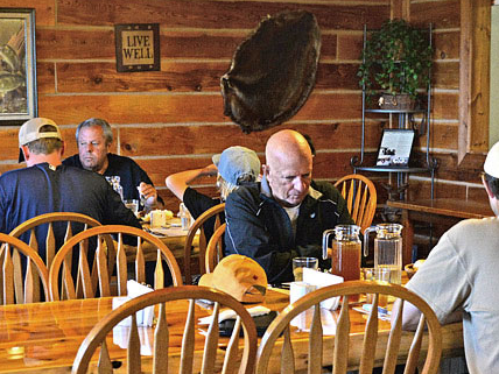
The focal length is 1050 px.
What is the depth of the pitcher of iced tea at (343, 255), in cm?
324.6
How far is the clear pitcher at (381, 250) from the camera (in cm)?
321.9
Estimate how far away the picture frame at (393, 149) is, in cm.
700.8
